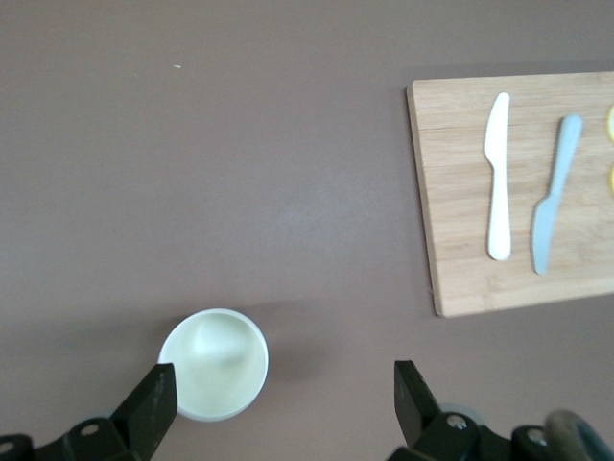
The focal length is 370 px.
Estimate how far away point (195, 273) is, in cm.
34.2
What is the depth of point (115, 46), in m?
0.348
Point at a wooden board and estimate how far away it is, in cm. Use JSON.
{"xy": [451, 108], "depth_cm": 37.6}
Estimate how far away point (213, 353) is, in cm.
31.4
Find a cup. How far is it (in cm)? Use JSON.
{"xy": [216, 350], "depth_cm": 31.5}
